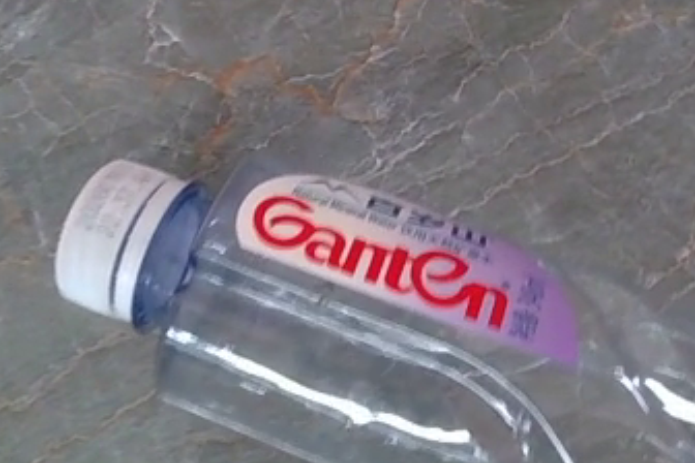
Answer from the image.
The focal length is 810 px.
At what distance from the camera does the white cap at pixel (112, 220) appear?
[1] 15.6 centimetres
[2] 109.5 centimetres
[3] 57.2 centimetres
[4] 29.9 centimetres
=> [1] 15.6 centimetres
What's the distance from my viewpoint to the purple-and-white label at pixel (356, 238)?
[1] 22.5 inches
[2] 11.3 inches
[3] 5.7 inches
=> [3] 5.7 inches
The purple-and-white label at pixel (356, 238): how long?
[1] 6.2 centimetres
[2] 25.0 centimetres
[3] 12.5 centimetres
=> [1] 6.2 centimetres
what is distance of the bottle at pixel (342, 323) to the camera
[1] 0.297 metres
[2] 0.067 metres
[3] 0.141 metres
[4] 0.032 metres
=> [3] 0.141 metres
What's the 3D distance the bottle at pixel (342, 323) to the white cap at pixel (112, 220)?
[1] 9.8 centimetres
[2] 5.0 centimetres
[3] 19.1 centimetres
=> [2] 5.0 centimetres
